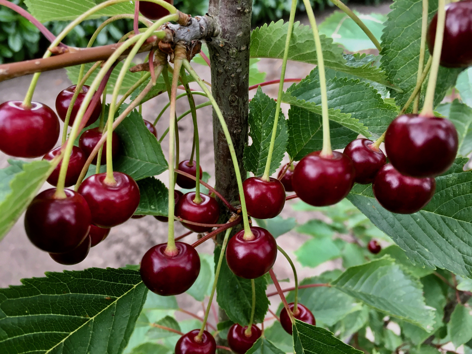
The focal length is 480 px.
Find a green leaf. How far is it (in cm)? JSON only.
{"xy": [307, 50], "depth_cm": 20.2}
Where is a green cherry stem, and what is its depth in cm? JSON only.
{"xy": [230, 147], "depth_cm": 17.3}
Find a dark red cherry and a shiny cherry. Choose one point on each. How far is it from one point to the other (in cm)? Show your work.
Dark red cherry: pixel (421, 145), depth ≈ 12.8 cm
Shiny cherry: pixel (57, 221), depth ≈ 13.7 cm
Offset in the image plane ≈ 10.3 cm
Depth offset = 13.7 - 12.8 = 0.9 cm
Distance = √(offset in the image plane² + depth offset²) = √(10.3² + 0.9²) = 10.3 cm
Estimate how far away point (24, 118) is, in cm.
16.0
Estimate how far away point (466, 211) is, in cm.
19.9
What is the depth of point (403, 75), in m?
0.186
